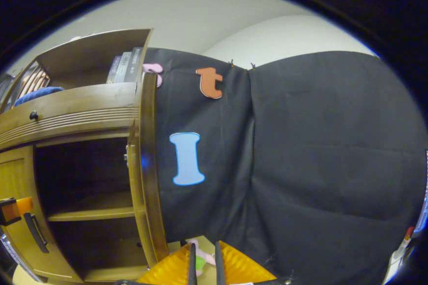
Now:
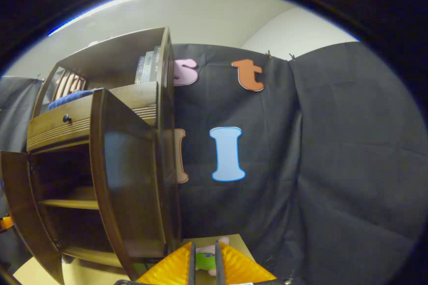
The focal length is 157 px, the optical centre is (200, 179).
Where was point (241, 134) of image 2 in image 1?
[199, 140]
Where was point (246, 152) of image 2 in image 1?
[204, 156]
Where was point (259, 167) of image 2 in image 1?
[216, 170]
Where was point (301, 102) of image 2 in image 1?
[255, 109]
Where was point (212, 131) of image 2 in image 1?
[172, 137]
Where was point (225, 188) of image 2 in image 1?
[186, 191]
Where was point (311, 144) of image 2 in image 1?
[264, 147]
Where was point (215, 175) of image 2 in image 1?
[176, 179]
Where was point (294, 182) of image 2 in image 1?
[248, 183]
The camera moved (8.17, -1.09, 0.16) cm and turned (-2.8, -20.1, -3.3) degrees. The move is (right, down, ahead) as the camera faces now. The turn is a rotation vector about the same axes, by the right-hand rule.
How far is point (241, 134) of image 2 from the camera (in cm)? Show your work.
In image 1: (199, 140)
Lens distortion: too large to triangulate
Depth ≈ 77.4 cm
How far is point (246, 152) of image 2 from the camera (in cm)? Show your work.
In image 1: (204, 156)
Lens distortion: too large to triangulate
Depth ≈ 79.4 cm
